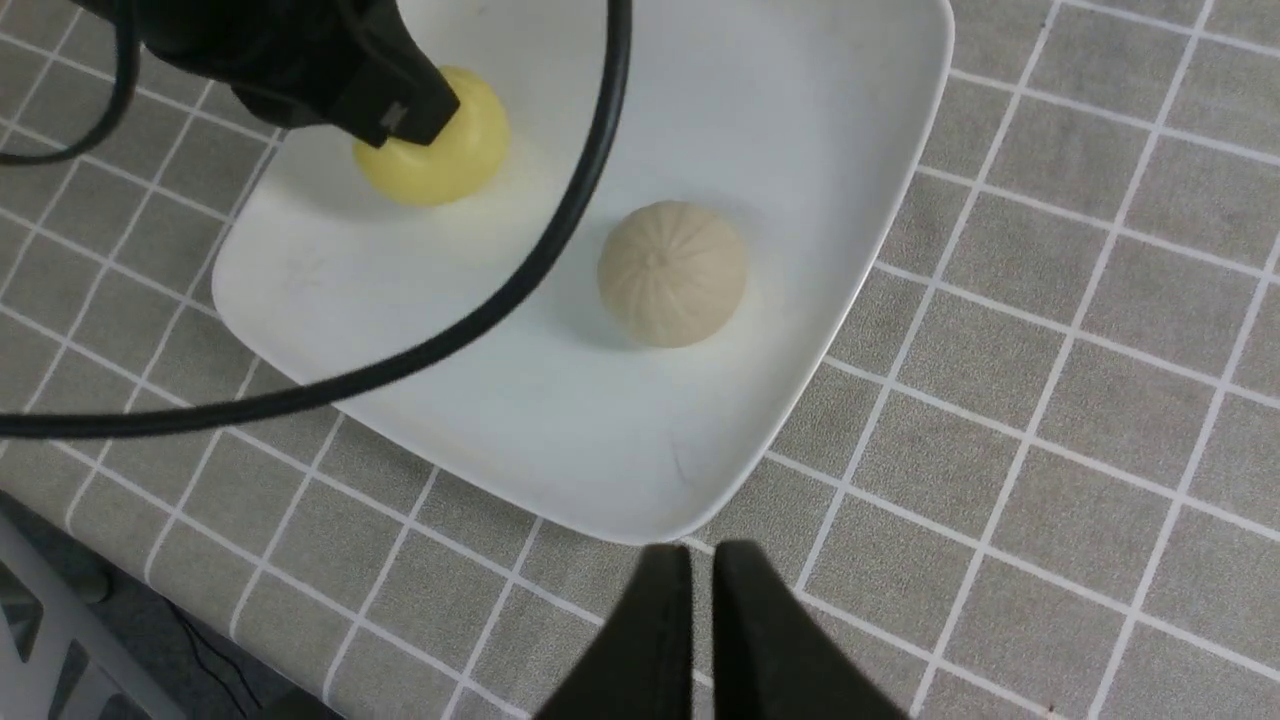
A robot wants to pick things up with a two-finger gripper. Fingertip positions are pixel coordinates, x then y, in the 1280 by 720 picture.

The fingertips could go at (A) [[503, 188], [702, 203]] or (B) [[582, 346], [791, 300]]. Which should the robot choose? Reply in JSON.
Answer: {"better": "B", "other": "finger_hits_object"}

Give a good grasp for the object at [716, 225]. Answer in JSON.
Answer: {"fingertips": [[598, 346], [765, 229]]}

